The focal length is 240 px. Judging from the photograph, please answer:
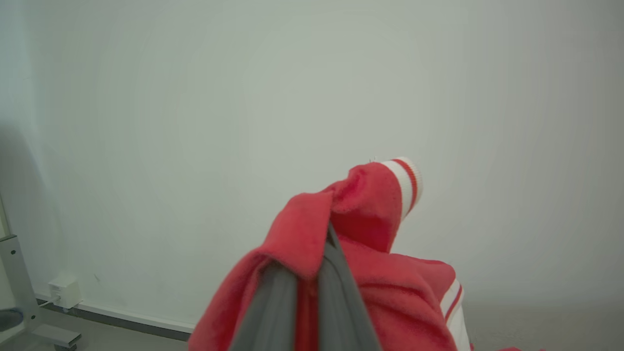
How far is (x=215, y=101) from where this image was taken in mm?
574

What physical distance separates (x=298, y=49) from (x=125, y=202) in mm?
646

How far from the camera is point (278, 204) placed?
600 millimetres

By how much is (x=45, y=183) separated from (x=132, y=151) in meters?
0.392

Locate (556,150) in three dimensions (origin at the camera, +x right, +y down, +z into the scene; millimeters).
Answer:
(508, -91, 455)

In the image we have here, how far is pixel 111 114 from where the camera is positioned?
0.637 m

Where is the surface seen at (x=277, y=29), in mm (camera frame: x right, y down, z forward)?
(-70, -363, 510)

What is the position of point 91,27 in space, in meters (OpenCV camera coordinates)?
(-0.580, -0.450, 0.594)

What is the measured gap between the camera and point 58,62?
63.5cm

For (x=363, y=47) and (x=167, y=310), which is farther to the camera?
(x=167, y=310)

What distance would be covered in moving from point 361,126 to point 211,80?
376 millimetres

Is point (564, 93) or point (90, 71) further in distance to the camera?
point (90, 71)

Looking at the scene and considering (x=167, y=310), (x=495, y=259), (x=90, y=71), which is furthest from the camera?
(x=167, y=310)

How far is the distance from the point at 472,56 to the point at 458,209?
0.316 metres

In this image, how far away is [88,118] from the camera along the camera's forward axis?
65.4 cm

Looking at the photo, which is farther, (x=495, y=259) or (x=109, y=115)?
(x=109, y=115)

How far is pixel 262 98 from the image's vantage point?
1.808 feet

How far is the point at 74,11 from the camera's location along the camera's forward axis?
593 millimetres

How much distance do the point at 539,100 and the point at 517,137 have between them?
80 millimetres

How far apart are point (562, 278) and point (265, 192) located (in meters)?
0.732

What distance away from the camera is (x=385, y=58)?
1.585ft

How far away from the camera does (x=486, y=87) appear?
0.460 m

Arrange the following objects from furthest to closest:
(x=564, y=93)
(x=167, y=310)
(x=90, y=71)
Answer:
(x=167, y=310) > (x=90, y=71) > (x=564, y=93)
